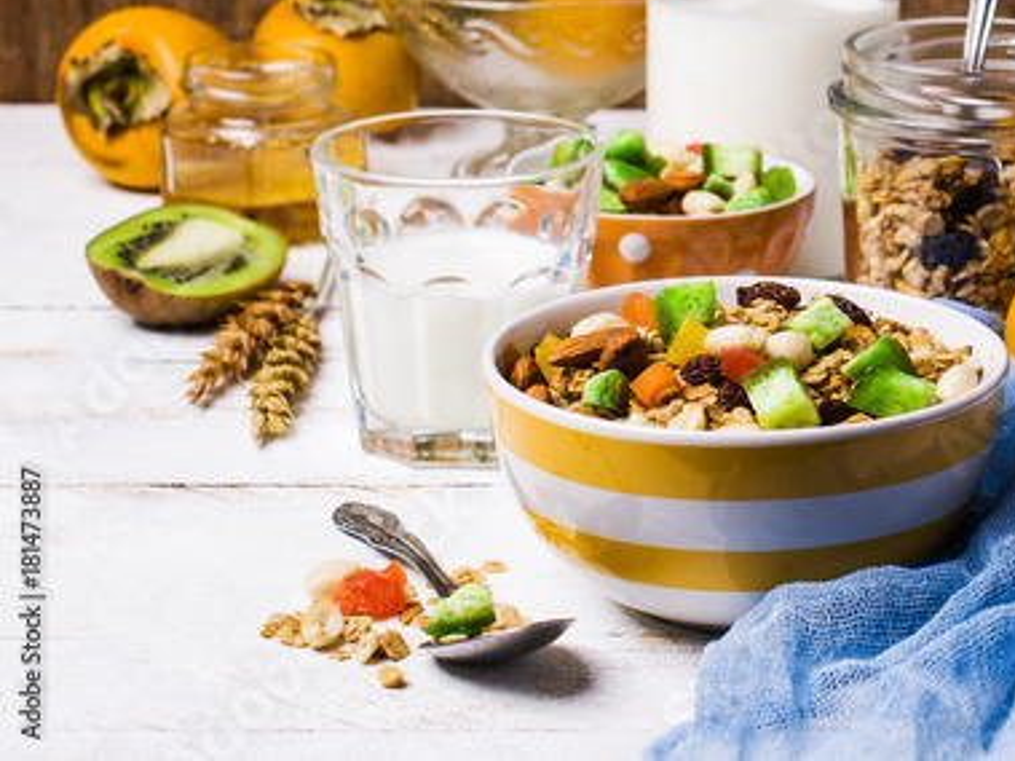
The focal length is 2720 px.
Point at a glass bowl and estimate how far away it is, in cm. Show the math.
Position in the image: (523, 49)
Opposite edges: (392, 22), (644, 68)
Size in pixels = √((644 − 392)² + (68 − 22)²) = 256 px
Physical size ≈ 10.6 cm
Depth = focal length × physical size / size in pixels = 2720 × 10.6 / 256 = 112.6 cm
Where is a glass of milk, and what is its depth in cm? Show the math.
Position in the image: (445, 261)
Opposite edges: (392, 456), (488, 111)
Size in pixels = √((488 − 392)² + (456 − 111)²) = 358 px
Physical size ≈ 11.2 cm
Depth = focal length × physical size / size in pixels = 2720 × 11.2 / 358 = 85.1 cm
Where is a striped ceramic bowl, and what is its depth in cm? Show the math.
Position in the image: (743, 480)
Opposite edges: (512, 486), (984, 464)
Size in pixels = √((984 − 512)² + (486 − 464)²) = 473 px
Physical size ≈ 12.5 cm
Depth = focal length × physical size / size in pixels = 2720 × 12.5 / 473 = 71.9 cm
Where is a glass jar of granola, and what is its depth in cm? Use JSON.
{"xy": [970, 154], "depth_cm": 88.6}
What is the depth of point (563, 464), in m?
0.723
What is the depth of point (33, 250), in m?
1.037
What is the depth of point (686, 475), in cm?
71.0
